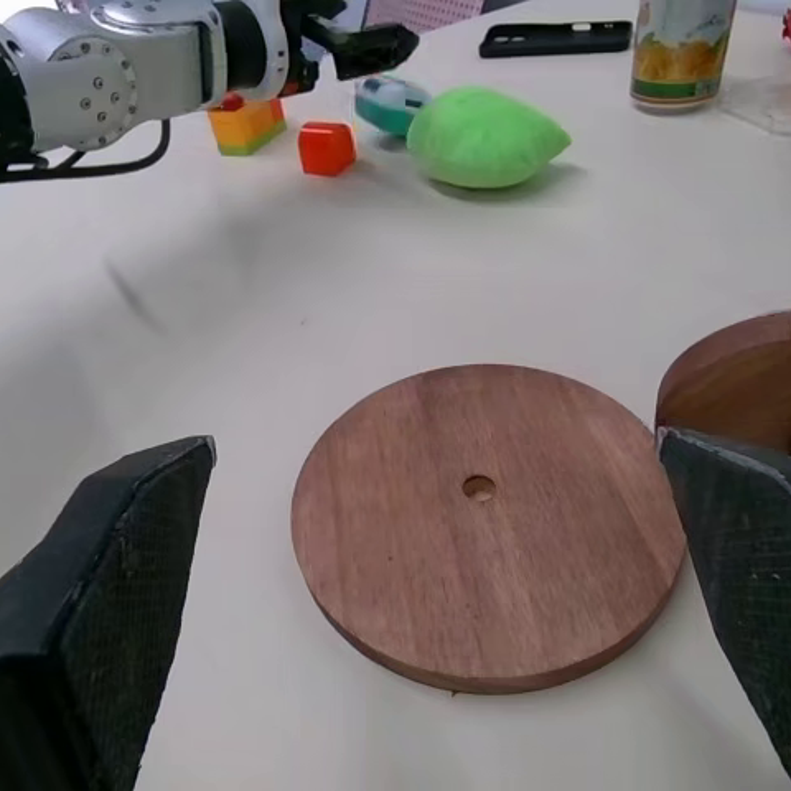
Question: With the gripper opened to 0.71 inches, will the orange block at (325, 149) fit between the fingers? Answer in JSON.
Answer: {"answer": false}

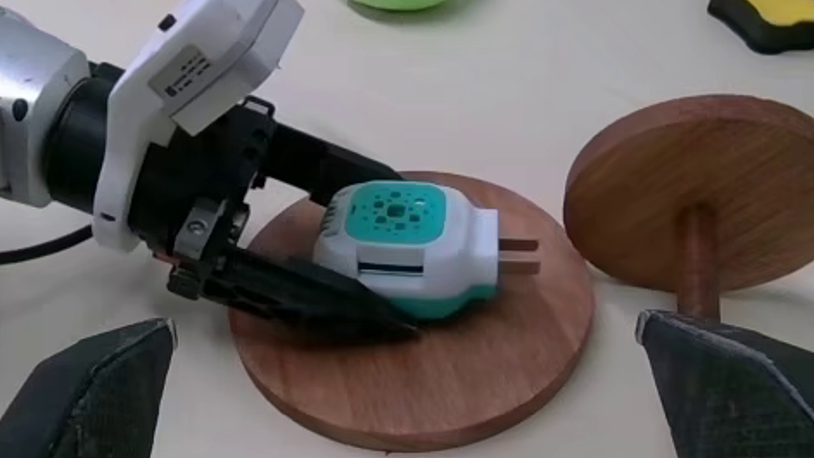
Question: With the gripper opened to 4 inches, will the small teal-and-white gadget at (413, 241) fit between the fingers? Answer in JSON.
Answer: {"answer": true}

